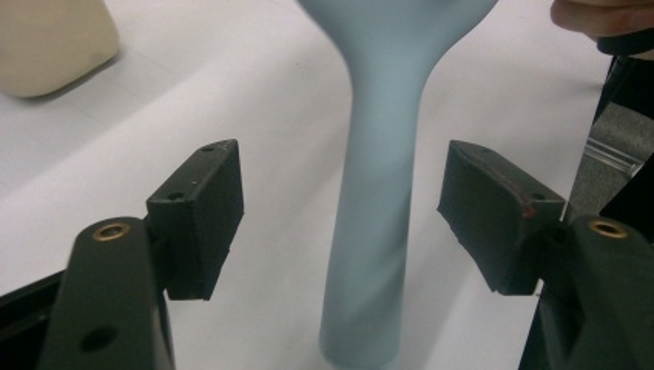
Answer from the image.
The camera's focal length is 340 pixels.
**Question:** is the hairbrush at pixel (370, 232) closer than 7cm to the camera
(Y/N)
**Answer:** N.

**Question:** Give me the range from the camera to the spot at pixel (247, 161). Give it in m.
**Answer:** 0.208m.

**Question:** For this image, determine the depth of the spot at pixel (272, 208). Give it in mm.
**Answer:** 192mm.

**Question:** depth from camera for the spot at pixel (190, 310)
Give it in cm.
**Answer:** 16.0cm.

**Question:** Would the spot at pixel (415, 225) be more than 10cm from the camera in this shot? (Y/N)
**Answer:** Y.

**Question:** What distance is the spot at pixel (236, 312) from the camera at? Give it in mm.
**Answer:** 161mm.

